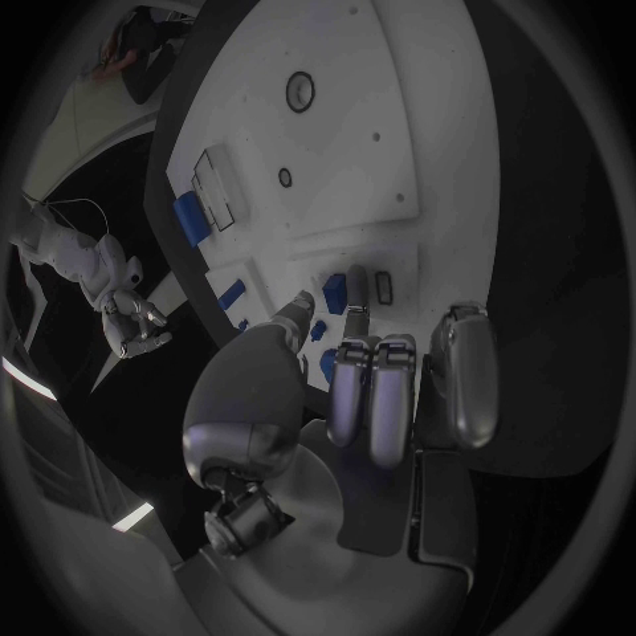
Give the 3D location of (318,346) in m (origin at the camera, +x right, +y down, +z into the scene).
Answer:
(-0.003, 0.029, 0.241)

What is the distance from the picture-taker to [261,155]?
116 mm

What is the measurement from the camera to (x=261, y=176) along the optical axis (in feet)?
0.442

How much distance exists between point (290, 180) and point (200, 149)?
5.61 inches

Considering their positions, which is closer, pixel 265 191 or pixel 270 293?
pixel 265 191

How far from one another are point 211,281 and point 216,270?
0.047m

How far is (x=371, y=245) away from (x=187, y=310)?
153.0cm

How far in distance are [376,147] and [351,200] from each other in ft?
0.103

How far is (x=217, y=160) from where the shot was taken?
0.422ft

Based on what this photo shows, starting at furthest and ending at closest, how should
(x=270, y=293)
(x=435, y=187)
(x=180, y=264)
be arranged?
(x=180, y=264) > (x=270, y=293) > (x=435, y=187)

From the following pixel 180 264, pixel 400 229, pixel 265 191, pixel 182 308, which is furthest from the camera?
pixel 182 308

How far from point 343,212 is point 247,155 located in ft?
0.333

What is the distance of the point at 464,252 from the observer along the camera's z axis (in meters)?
0.088

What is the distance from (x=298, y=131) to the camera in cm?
9.2

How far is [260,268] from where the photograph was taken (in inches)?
8.25

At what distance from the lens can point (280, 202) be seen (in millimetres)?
132

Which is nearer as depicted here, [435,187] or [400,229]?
[435,187]

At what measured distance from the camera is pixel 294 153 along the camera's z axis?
10.2 centimetres

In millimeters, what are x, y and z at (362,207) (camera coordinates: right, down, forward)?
(26, -56, 103)

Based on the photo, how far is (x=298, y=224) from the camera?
0.444 feet

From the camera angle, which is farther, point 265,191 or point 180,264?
point 180,264

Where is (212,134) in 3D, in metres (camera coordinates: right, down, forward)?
(-0.111, -0.152, 0.128)

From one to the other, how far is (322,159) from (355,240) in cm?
5.2
